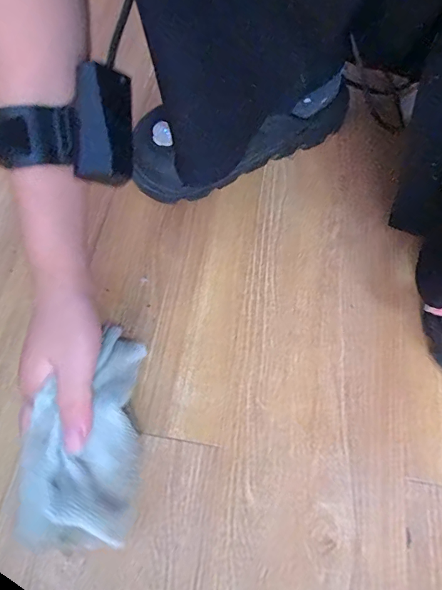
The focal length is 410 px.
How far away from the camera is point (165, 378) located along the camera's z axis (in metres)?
0.346

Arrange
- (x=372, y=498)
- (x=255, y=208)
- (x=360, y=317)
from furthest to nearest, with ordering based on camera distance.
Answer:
1. (x=255, y=208)
2. (x=360, y=317)
3. (x=372, y=498)

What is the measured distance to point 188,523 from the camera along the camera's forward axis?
30.4 centimetres

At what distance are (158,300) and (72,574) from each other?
0.214 m

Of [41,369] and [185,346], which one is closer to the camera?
[41,369]

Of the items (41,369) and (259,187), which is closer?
(41,369)

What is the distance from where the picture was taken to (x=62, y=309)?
0.264 meters

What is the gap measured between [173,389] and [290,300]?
13.3 cm

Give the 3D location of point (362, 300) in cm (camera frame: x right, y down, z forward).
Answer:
(13.3, 0.6, 38.8)

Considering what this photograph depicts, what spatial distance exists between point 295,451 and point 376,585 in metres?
0.103

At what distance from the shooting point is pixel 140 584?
28.7cm

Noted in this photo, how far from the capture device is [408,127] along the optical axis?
43.6cm

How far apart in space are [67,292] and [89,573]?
196mm

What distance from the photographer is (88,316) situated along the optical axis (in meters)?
0.267

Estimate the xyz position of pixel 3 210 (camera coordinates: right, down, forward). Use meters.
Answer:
(-0.216, -0.084, 0.411)

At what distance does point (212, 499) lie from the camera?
31.1 centimetres

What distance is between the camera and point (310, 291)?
39.0cm

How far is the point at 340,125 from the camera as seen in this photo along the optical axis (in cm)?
46.9

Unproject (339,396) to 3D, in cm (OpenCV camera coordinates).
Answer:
(10.0, 8.5, 35.0)

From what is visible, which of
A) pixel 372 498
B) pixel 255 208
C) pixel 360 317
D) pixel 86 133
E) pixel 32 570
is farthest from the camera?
pixel 255 208

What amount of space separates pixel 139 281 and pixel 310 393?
183mm

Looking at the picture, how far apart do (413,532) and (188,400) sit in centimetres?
19.6

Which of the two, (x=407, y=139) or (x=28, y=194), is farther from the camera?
(x=407, y=139)
